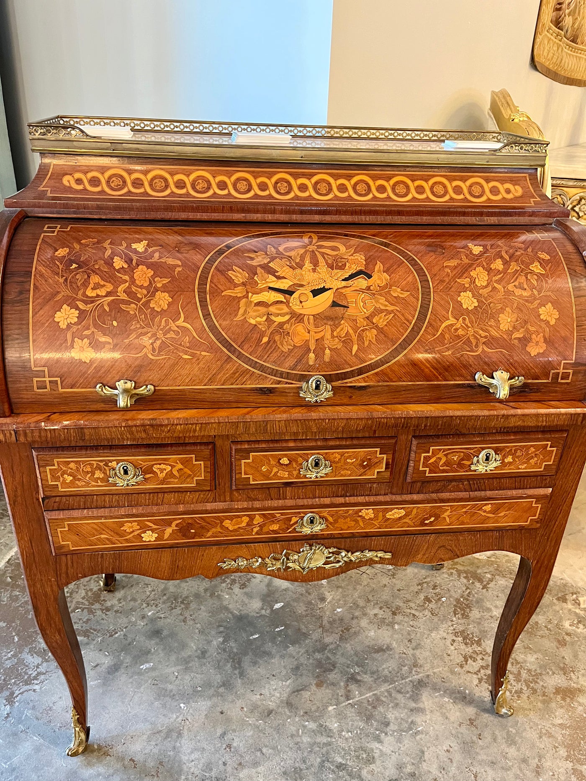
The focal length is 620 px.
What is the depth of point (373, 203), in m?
1.142
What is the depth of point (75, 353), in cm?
97.7
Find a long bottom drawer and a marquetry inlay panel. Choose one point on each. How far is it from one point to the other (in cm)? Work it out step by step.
Long bottom drawer: pixel (288, 522), depth ~ 112.1 cm
Marquetry inlay panel: pixel (288, 313), depth ~ 104.3 cm
Gap across the image ~ 36.7 cm
Depth gap = 112.1 - 104.3 = 7.8 cm
Straight-line distance = sqrt(gap across the image**2 + depth gap**2) = sqrt(36.7**2 + 7.8**2) = 37.5 cm
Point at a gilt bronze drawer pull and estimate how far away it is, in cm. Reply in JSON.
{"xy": [125, 392], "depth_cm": 96.6}
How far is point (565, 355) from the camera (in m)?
1.074
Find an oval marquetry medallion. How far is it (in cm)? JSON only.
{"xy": [313, 302], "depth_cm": 105.2}
